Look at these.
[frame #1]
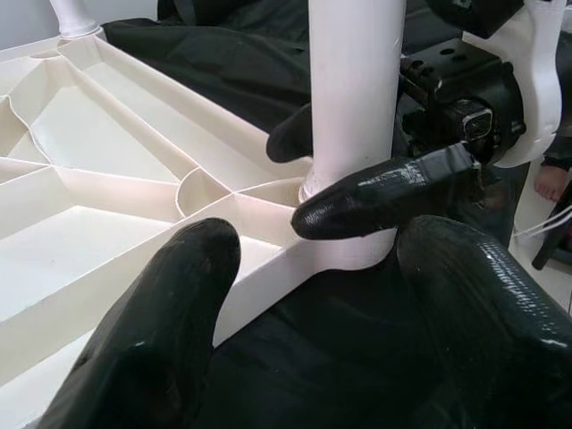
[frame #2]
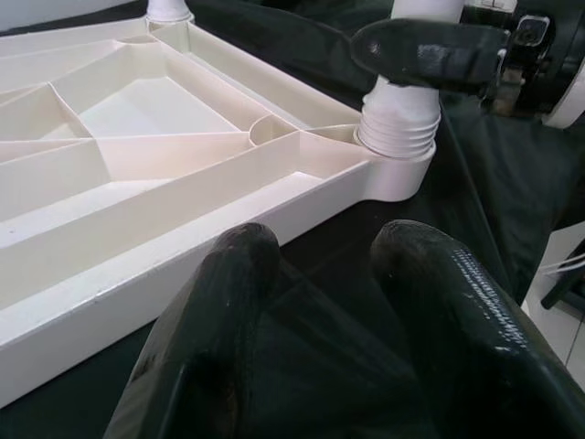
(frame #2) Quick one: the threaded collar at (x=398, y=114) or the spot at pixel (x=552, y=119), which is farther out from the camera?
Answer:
the threaded collar at (x=398, y=114)
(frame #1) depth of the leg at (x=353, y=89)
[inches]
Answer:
4.9 inches
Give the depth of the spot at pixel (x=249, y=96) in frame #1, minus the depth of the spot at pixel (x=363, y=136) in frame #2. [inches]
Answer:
5.3 inches
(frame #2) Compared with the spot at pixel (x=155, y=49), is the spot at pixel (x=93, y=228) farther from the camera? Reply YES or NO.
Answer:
NO
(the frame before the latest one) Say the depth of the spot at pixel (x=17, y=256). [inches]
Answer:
7.5 inches
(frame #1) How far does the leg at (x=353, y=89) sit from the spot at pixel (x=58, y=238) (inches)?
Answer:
7.0 inches
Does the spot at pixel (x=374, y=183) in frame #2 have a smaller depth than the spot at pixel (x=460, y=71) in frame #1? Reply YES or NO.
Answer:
NO
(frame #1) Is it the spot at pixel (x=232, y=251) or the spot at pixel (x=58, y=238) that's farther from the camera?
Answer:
the spot at pixel (x=58, y=238)
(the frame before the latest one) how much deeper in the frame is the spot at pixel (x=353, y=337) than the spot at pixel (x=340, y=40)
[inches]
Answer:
1.4 inches
